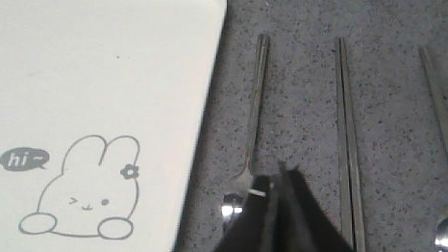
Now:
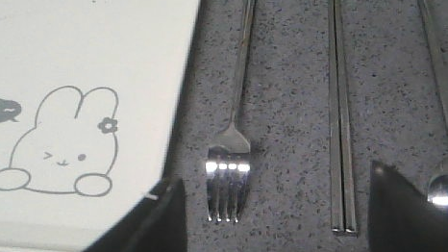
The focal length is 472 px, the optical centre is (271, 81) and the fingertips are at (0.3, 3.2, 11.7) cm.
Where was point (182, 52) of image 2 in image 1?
[199, 102]
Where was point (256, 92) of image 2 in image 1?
[268, 139]
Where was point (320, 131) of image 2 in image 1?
[330, 175]
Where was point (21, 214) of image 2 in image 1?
out of view
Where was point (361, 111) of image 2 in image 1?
[369, 155]
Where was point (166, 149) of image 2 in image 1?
[185, 194]
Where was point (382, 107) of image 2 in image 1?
[389, 152]
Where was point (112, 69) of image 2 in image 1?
[134, 119]
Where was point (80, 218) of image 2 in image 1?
out of view
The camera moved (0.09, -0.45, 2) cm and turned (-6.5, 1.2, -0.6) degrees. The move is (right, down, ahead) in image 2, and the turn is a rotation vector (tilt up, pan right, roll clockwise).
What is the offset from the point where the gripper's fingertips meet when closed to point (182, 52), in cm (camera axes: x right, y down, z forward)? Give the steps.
In image 1: (199, 102)
Lens distortion: small
With the camera's turn undone = (199, 102) rotated by (6.5, -1.2, 0.6) degrees = (189, 48)
Shift in x = 189 - 182 = 7 px, too small to triangulate
Depth ~ 30.8 cm
Right of the camera = (x - centre x) * depth / focal length = (182 - 271) * 30.8 / 472 = -5.8 cm
Down from the camera = (y - centre y) * depth / focal length = (52 - 81) * 30.8 / 472 = -1.9 cm
From the fingertips = (right, down, depth) - fingertips = (-5.8, -1.9, 30.8) - (0.3, 3.2, 11.7) = (-6.1, -5.1, 19.1) cm
Between the fingers? no
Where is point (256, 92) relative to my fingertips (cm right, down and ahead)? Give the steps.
In image 1: (268, 139)
Lens distortion: small
With the camera's turn undone = (268, 139) rotated by (6.5, -1.2, 0.6) degrees = (258, 85)
Shift in y = 85 - 92 = -7 px, too small to triangulate
Depth ~ 30.4 cm
Right of the camera = (x - centre x) * depth / focal length = (256 - 271) * 30.4 / 472 = -1.0 cm
Down from the camera = (y - centre y) * depth / focal length = (92 - 81) * 30.4 / 472 = 0.7 cm
From the fingertips = (right, down, depth) - fingertips = (-1.0, 0.7, 30.4) - (0.3, 3.2, 11.7) = (-1.3, -2.5, 18.7) cm
Between the fingers? no
